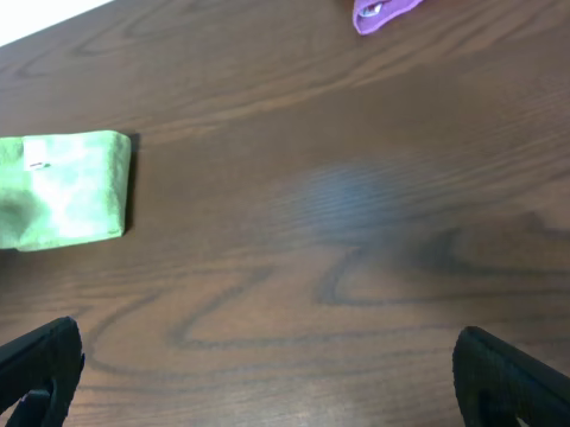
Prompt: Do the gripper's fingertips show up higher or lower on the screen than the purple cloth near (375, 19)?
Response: lower

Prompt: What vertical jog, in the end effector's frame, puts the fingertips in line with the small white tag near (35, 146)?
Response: 4.1 centimeters down

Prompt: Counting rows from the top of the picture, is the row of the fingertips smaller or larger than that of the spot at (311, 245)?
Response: larger

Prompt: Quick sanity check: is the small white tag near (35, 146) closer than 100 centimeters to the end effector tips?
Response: yep

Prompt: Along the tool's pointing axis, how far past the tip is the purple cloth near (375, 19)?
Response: 41.0 centimeters

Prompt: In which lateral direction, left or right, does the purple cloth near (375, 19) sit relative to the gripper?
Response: right

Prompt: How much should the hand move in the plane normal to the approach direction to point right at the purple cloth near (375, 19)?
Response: 12.2 centimeters right, 8.9 centimeters up

